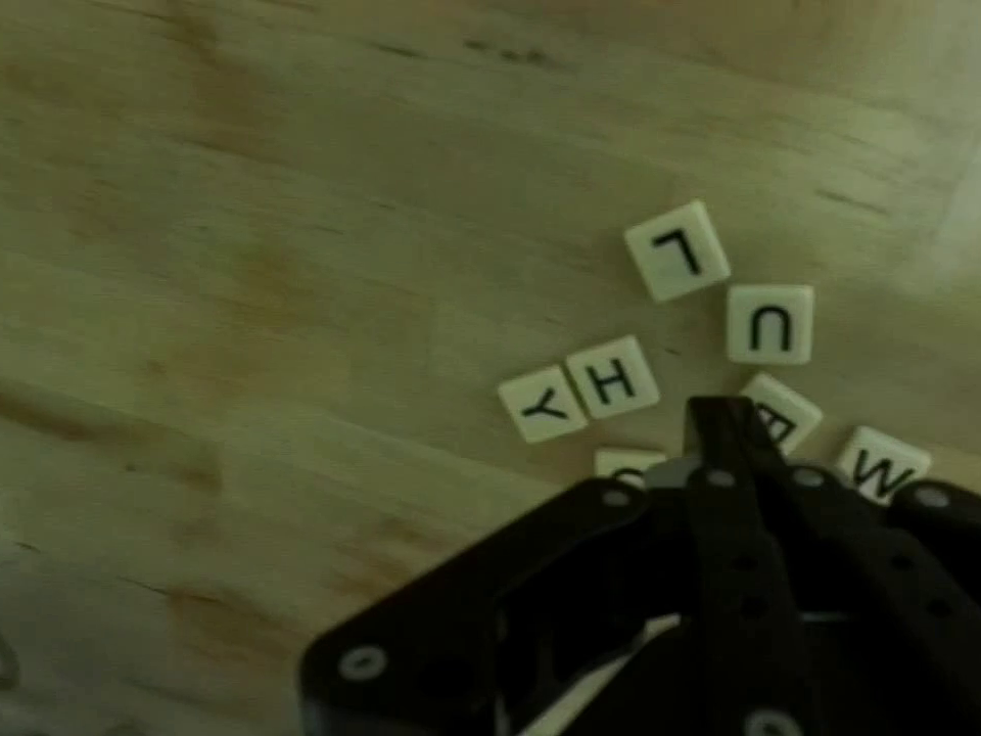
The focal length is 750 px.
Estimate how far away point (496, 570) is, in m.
0.102
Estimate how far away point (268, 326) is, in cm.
20.1
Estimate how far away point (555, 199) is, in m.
0.168
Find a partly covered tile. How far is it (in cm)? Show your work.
Position in the image: (784, 409)
Opposite edges: (749, 382), (807, 436)
Apparent size = sqrt((807 - 749)^2 + (436 - 382)^2) = 79 px
Real size: about 2.0 cm
Distance from the camera = focal length * real size / apparent size = 750 * 2.0 / 79 = 19.0 cm
